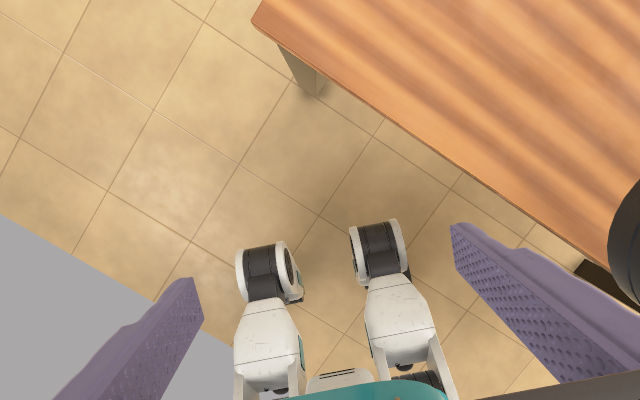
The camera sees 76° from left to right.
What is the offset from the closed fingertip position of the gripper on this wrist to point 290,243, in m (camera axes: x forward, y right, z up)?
(1.123, -0.098, -0.105)

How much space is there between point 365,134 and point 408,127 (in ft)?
2.566

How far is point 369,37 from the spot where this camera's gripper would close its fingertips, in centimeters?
34.8

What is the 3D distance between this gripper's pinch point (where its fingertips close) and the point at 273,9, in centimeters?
36.2

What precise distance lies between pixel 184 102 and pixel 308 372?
3.229 feet

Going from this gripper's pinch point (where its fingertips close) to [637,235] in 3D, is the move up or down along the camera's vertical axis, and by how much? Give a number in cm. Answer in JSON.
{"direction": "up", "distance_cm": 2.2}

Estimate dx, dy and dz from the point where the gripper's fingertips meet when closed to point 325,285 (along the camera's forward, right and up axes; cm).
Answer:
(115.3, 1.6, -24.7)

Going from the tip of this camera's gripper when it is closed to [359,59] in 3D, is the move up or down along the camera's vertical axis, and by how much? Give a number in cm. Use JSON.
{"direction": "up", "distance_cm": 19.9}

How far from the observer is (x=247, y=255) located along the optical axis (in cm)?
89.9

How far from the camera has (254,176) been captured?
4.209ft

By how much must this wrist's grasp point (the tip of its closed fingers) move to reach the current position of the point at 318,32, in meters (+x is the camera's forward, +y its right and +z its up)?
(0.261, -0.004, 0.227)

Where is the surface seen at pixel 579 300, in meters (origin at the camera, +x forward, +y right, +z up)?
(0.113, 0.071, -0.028)

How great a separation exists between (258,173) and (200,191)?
0.193m

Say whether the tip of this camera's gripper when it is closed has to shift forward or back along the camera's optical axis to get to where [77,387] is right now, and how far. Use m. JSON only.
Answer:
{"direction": "back", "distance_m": 0.083}

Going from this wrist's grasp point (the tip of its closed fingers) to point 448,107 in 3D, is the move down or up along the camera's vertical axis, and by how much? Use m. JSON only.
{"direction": "up", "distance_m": 0.146}

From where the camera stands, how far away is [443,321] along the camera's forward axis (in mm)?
1388

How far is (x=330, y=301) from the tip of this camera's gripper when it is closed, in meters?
1.203

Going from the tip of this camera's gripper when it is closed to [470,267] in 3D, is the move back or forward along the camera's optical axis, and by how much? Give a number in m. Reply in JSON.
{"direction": "back", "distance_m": 0.027}

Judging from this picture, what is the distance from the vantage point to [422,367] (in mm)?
1421

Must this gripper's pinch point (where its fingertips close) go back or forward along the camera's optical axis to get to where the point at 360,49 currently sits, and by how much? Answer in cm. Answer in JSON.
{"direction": "forward", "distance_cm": 26.5}
